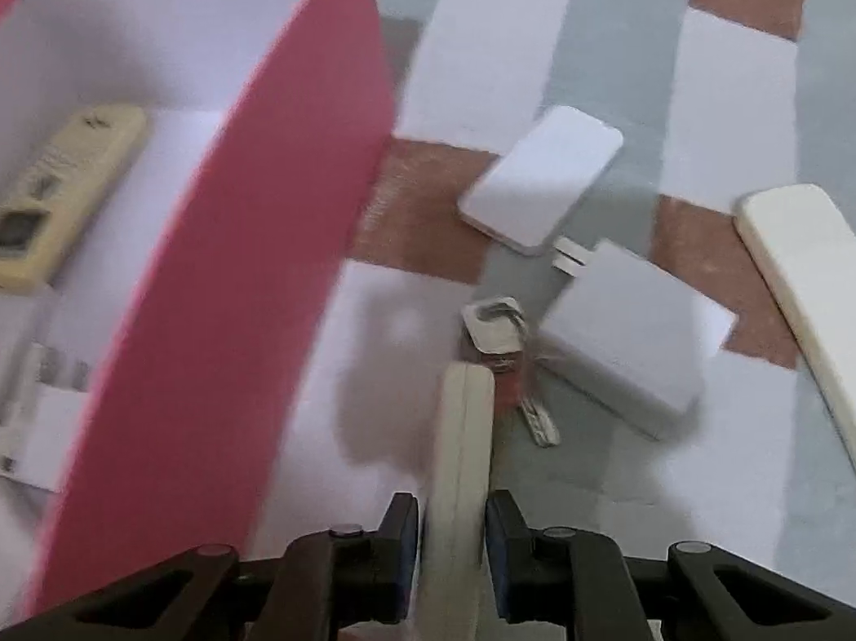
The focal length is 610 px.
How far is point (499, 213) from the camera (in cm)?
23.5
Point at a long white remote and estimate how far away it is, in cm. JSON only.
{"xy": [849, 337], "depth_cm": 19.4}
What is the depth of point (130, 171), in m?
0.263
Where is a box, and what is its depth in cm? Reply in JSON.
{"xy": [245, 263], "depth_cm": 15.3}
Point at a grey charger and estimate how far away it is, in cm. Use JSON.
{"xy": [628, 337], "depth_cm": 18.9}
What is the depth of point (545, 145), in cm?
24.9
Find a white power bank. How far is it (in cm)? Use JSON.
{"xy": [543, 178], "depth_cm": 24.2}
